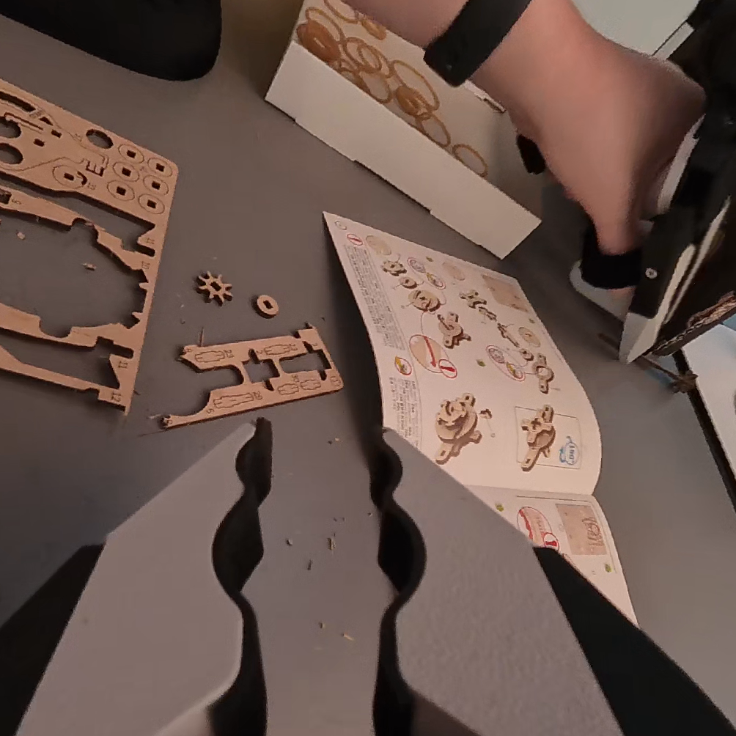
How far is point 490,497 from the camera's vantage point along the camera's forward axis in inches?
10.61

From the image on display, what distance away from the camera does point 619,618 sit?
3.08 inches

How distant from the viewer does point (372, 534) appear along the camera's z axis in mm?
223

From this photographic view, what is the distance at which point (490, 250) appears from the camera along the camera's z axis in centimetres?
39.2

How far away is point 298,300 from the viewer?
27.2 centimetres

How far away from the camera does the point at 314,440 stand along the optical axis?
0.767ft

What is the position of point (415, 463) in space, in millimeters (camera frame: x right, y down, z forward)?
(9, 20, 114)

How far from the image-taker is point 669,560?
32.5cm

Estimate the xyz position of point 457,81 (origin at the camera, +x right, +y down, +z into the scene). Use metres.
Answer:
(0.040, -0.128, 0.313)

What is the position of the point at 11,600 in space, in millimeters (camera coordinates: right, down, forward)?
(-96, 63, 144)

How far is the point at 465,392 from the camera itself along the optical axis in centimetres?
27.5

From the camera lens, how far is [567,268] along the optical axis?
445 millimetres
